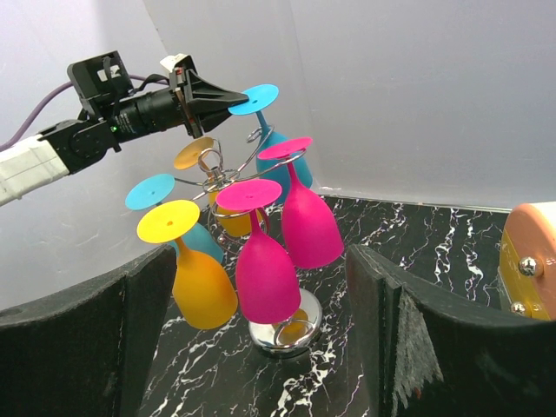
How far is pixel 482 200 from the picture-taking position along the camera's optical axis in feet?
2.407

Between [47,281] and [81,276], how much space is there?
0.074m

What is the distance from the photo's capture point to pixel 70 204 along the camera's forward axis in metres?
0.811

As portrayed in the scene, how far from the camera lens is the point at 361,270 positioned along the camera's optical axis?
0.400 ft

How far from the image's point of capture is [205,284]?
43.6 cm

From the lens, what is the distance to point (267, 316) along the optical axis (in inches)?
16.66

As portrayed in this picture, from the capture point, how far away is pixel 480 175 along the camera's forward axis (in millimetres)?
713

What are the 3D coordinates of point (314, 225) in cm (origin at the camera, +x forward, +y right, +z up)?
(45.4, 4.7, -1.8)

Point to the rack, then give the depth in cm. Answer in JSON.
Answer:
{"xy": [280, 337], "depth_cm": 58.9}

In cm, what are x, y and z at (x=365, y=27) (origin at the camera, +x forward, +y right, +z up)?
(66.7, 17.0, 36.3)

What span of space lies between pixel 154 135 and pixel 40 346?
0.979 m

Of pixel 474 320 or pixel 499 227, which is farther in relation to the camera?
pixel 499 227

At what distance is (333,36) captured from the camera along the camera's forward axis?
71.0 centimetres

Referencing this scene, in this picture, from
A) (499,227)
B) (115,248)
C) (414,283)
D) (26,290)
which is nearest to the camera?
(414,283)

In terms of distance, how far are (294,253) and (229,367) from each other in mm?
270

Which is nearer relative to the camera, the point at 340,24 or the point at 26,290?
the point at 340,24

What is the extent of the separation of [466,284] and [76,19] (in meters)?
0.989

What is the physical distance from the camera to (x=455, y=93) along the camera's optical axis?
649mm
